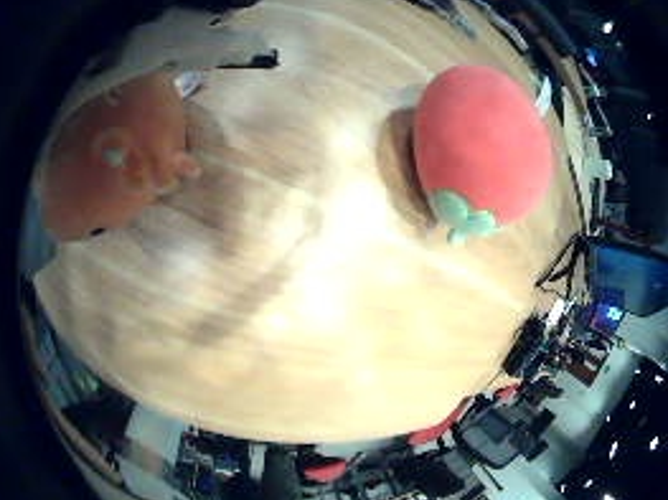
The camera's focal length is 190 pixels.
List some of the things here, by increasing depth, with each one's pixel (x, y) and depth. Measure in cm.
1. red strawberry plush toy: [483, 158]; 8.7 cm
2. red chair: [504, 394]; 139.5 cm

